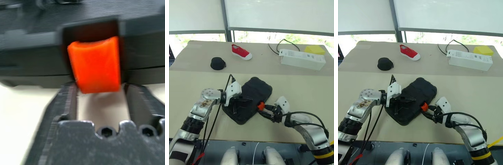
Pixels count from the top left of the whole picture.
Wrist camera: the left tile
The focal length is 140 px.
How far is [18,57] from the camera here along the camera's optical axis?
0.319ft

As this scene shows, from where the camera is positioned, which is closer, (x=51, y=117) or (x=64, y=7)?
(x=51, y=117)

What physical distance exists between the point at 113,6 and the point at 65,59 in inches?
1.82

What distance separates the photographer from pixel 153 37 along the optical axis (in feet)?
0.243

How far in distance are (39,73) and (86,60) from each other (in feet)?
0.146

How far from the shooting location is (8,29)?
9.7 centimetres

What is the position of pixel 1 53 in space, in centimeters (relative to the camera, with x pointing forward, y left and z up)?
(9.8, 5.6, 2.0)

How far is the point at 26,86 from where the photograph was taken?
0.147 metres

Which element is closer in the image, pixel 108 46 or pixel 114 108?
pixel 108 46

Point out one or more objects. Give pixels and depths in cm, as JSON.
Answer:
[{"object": "latch", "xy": [95, 65], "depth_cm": 8.1}]

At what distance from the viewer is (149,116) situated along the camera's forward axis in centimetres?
6.2

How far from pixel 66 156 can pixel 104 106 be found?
7.4 centimetres

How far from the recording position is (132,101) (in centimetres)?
8.3

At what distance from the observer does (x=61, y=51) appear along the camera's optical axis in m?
0.086

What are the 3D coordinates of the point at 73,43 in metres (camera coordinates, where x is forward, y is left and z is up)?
(0.086, 0.005, 0.025)

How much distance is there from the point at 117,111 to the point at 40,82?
70 mm

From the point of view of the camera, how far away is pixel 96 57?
7.8 centimetres

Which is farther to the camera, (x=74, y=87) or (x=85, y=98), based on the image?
(x=85, y=98)
